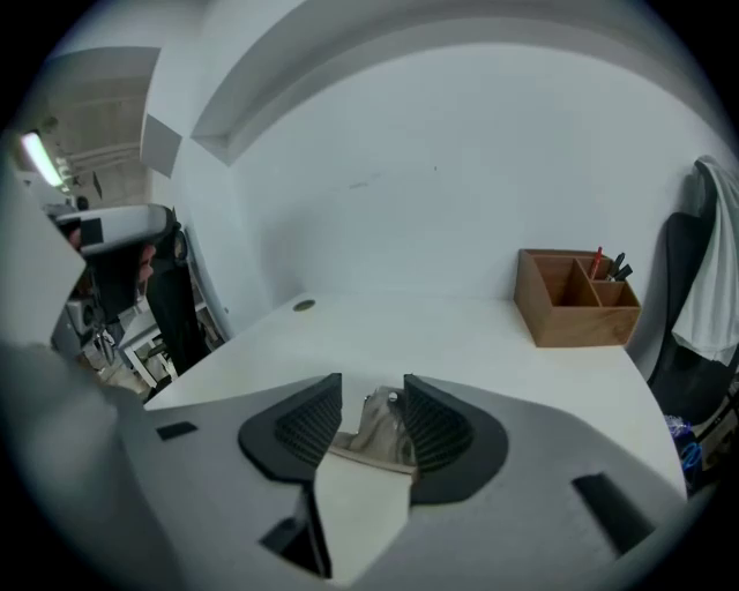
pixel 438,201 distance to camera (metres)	0.321
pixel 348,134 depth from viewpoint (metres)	0.327
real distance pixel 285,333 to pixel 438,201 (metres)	0.443
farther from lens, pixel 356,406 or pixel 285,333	pixel 285,333
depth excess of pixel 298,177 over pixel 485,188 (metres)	0.156
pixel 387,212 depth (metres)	0.376
